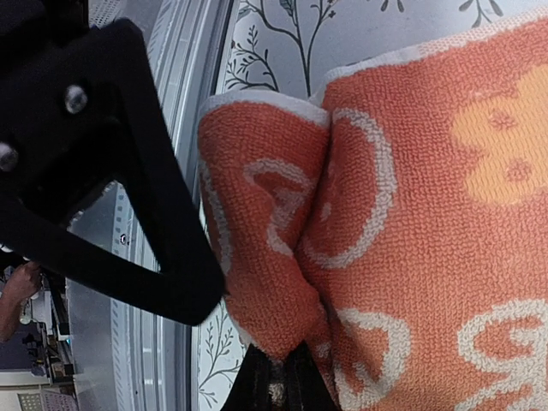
distance from camera to the surface at [275, 290]:
8 cm
the surface at [342, 48] distance to camera:
11 cm
the surface at [217, 394] depth from viewpoint:
14 cm
